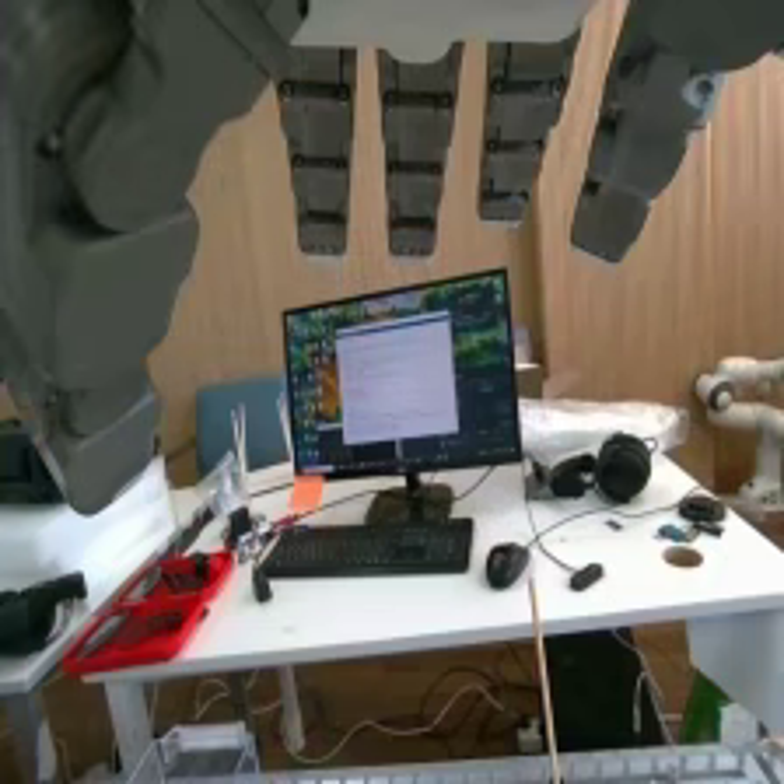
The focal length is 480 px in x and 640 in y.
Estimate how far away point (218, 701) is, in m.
1.836
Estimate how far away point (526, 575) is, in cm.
84.8
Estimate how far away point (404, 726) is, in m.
1.748
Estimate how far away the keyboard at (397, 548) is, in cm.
104.0
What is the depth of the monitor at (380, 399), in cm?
114.7
